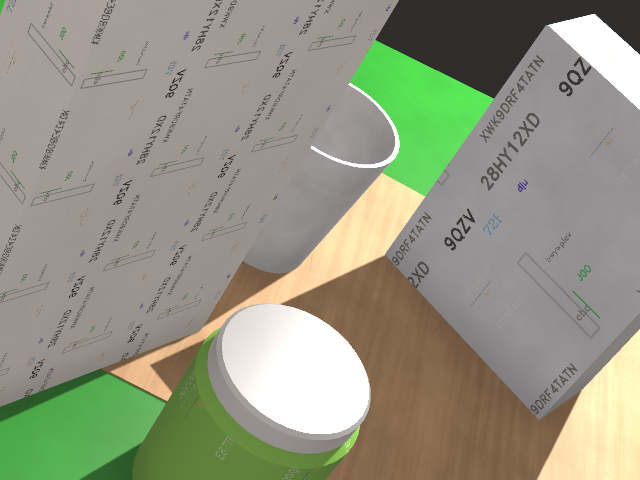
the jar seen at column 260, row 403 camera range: 556 millimetres
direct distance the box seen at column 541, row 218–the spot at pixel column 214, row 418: 301 millimetres
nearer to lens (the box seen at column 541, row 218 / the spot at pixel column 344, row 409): the spot at pixel column 344, row 409
